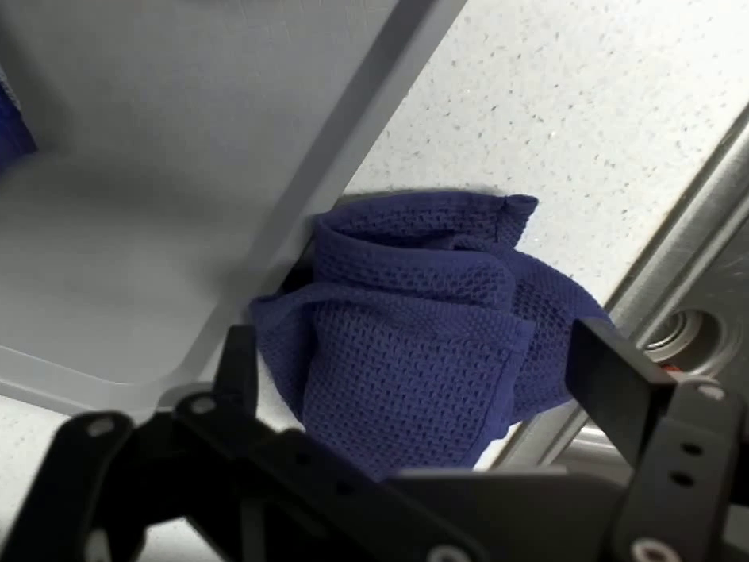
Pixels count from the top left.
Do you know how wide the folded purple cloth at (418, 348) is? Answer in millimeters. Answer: 154 mm
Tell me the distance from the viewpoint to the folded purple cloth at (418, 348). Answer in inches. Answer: 10.6 in
